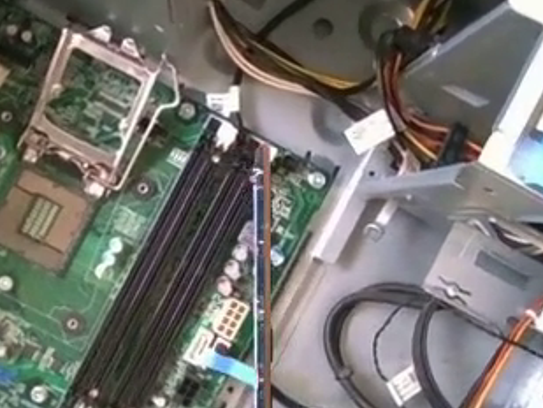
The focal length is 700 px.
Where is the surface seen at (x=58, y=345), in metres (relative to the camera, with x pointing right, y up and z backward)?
(-0.105, -0.070, -0.333)

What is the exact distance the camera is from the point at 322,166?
0.356m

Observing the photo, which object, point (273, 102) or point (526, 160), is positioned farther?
point (273, 102)

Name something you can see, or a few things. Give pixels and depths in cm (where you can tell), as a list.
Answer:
- socket [65,146]: 32.9 cm
- ram [259,305]

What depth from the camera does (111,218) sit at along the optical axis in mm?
336

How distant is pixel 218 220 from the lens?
33.6cm

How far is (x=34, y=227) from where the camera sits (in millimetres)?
331

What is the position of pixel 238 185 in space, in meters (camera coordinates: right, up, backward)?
(-0.017, 0.009, -0.338)

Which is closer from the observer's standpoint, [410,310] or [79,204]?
[79,204]

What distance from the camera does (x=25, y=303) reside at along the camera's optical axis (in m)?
0.331

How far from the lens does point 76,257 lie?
0.335m

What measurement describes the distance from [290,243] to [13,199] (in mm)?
137

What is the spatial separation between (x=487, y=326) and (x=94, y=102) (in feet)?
0.686

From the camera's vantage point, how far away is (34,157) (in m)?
0.330

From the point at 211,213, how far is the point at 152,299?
5.1cm

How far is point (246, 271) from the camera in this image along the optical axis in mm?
339

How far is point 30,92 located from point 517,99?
22.8 centimetres

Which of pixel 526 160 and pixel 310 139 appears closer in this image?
pixel 526 160
